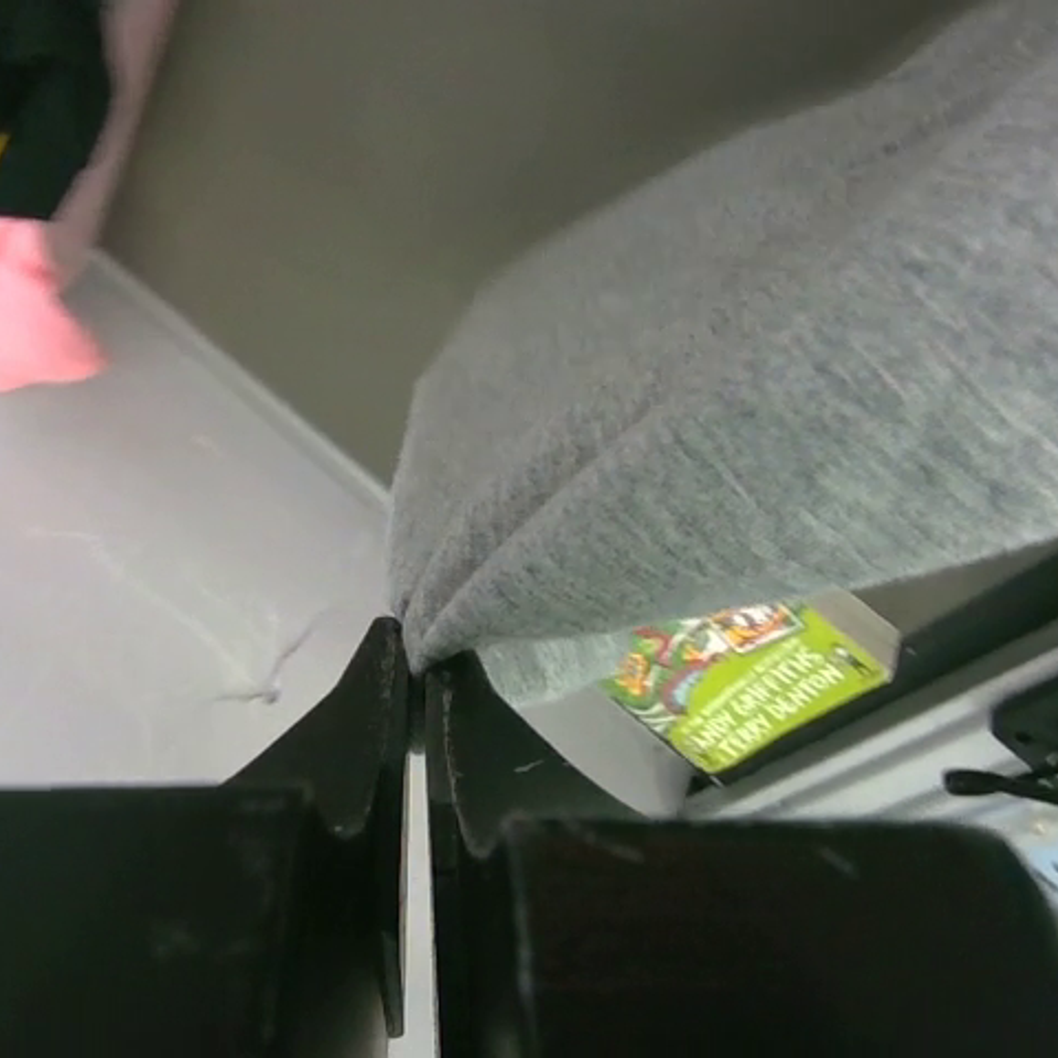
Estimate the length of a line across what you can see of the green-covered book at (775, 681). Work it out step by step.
True span ≈ 13.8 cm
Opposite edges: (630, 711), (893, 657)
Span in the image = √((893 − 630)² + (711 − 657)²) = 268 px
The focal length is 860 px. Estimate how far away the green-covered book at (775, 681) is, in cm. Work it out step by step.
Distance from the camera = focal length × true span ÷ span in the image = 860 × 13.8 ÷ 268 = 44.3 cm
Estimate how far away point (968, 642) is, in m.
0.39
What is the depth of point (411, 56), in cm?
37.1
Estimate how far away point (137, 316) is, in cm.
54.0
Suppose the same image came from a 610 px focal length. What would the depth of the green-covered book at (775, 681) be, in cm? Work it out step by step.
Distance from the camera = focal length × true span ÷ span in the image = 610 × 13.8 ÷ 268 = 31.4 cm
